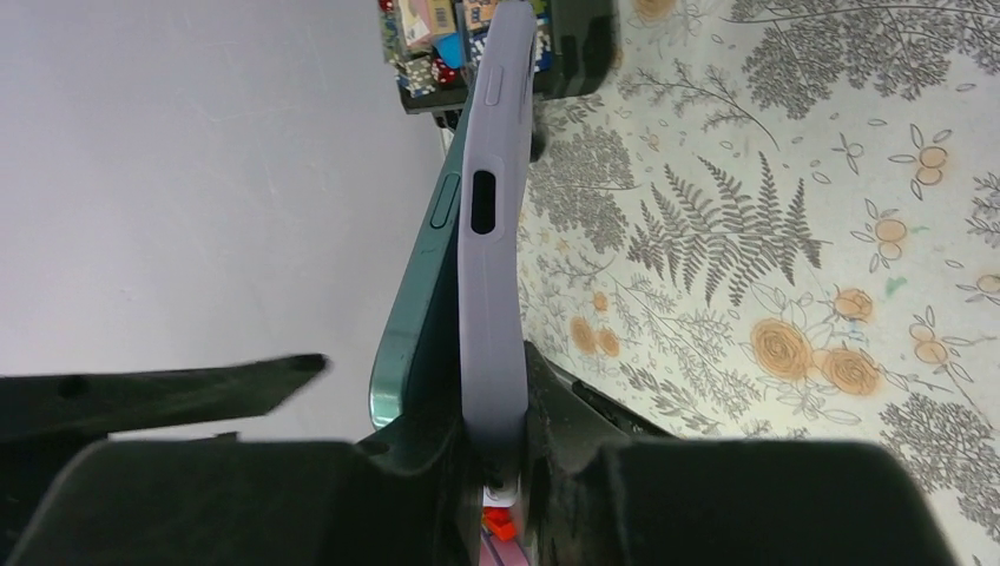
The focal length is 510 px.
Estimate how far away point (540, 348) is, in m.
0.597
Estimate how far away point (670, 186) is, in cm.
35.0
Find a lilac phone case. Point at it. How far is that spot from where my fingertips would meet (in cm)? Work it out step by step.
Where the fingertips would meet: pixel (502, 351), depth ≈ 14.9 cm
Lilac phone case: pixel (498, 136), depth ≈ 12.1 cm
Forward = object depth - fingertip depth = 12.1 - 14.9 = -2.8 cm
Right of the fingertips ≈ -0.1 cm
Down from the fingertips ≈ -5.5 cm
Total distance = √(forward² + right² + down²) = √((-2.8)² + (-0.1)² + (-5.5)²) = 6.2 cm
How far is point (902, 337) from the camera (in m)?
0.249
